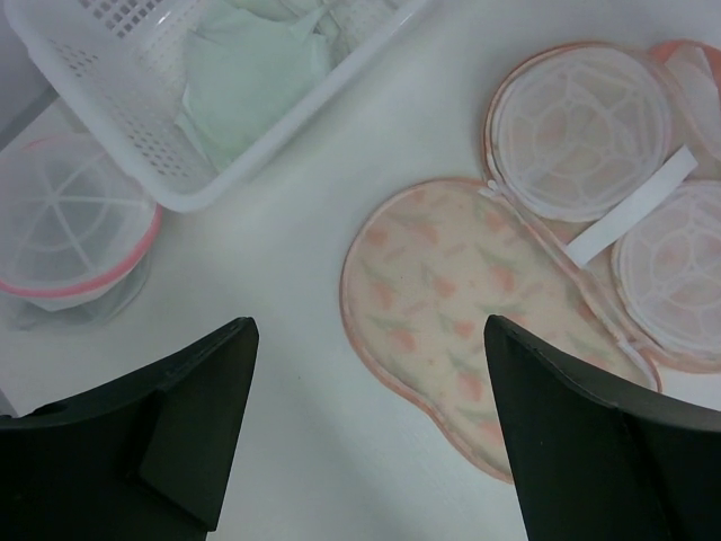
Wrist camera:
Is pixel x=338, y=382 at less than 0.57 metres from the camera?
yes
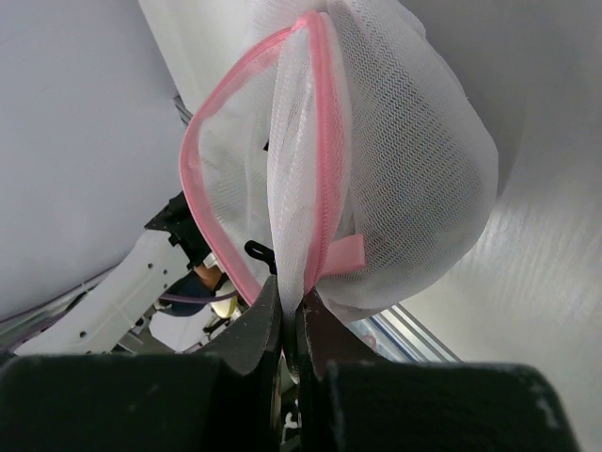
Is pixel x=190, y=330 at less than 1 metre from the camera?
no
